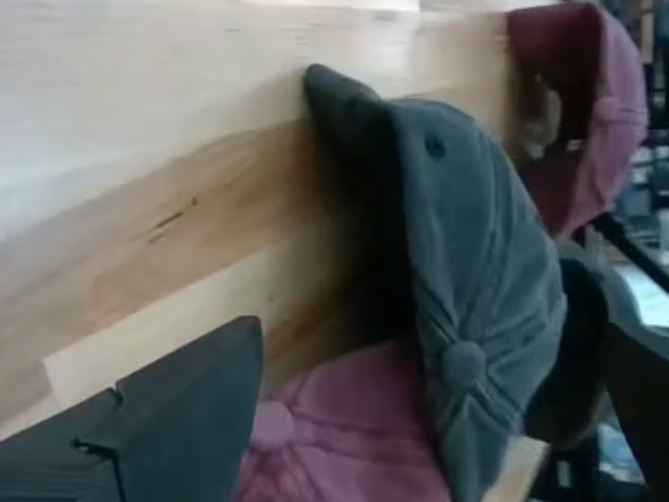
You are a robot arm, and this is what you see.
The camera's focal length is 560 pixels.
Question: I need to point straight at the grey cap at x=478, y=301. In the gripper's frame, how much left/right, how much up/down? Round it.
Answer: 2 cm right; 3 cm down

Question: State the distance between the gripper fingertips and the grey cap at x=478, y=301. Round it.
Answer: 8 cm

